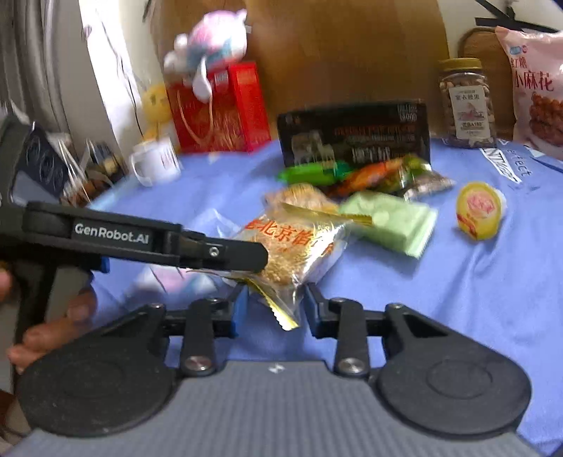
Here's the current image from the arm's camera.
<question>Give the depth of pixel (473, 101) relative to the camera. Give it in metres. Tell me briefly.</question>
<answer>Somewhere near 0.282 metres.</answer>
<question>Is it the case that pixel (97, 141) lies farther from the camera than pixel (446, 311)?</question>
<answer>Yes.</answer>
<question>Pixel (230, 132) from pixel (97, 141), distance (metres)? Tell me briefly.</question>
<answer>Looks like 0.520 metres.</answer>
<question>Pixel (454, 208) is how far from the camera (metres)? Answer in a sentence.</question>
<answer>The camera is 0.209 metres from pixel (454, 208).</answer>
